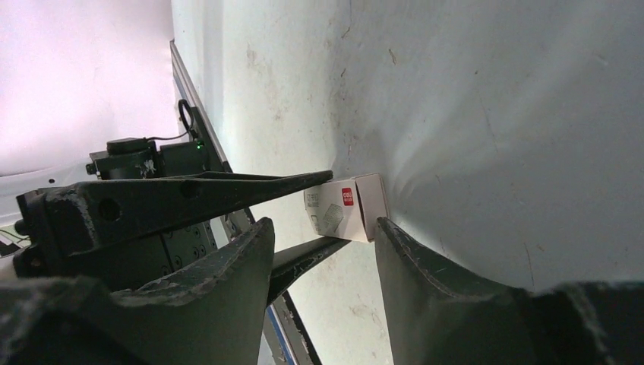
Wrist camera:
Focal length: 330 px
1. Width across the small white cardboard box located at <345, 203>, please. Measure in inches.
Around 1.2 in across.
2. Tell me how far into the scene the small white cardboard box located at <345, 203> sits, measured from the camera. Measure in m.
Maybe 0.159 m.
